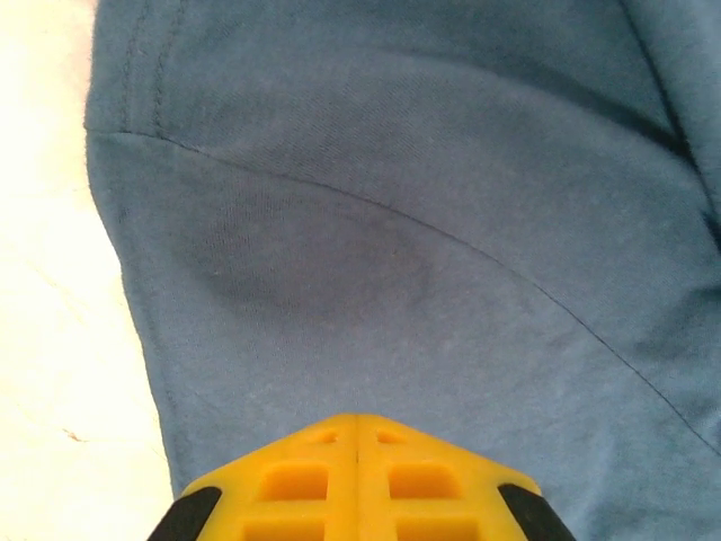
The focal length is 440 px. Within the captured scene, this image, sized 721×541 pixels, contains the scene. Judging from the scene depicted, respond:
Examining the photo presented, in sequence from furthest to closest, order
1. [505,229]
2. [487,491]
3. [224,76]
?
[505,229], [224,76], [487,491]

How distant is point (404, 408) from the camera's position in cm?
13.0

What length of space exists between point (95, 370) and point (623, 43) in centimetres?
16.2

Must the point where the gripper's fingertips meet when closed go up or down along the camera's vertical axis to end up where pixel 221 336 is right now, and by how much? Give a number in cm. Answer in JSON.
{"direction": "up", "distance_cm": 1.8}

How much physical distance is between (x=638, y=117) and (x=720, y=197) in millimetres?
31

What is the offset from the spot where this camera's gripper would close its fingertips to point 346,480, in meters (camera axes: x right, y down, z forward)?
(-0.002, -0.005, -0.029)

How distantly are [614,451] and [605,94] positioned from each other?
109mm

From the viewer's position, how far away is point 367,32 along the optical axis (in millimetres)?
101

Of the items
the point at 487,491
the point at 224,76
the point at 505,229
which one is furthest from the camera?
the point at 505,229

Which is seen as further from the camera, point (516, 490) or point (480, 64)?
point (480, 64)

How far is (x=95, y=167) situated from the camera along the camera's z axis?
10.3 centimetres

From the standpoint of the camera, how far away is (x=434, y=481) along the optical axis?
0.234 feet

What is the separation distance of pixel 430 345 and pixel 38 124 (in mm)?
112

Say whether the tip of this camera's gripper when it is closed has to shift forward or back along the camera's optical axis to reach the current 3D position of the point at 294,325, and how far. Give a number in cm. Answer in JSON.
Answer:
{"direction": "forward", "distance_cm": 2.6}

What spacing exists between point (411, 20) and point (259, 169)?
0.164 feet

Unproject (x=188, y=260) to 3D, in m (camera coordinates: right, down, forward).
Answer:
(-0.042, -0.003, 0.112)

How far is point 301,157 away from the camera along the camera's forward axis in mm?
108

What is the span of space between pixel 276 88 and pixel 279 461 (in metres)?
0.079

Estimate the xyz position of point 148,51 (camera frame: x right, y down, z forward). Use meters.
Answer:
(-0.045, -0.049, 0.097)

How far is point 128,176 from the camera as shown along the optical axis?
4.12 inches

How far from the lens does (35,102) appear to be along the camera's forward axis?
0.099 metres

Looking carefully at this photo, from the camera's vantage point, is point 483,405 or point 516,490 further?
point 483,405

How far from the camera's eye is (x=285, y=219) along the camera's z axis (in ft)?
0.371

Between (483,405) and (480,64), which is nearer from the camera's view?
(480,64)

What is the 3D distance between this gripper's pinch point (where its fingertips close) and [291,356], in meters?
0.036

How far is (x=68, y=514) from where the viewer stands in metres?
0.132

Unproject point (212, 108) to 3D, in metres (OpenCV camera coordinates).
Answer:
(-0.033, -0.038, 0.102)
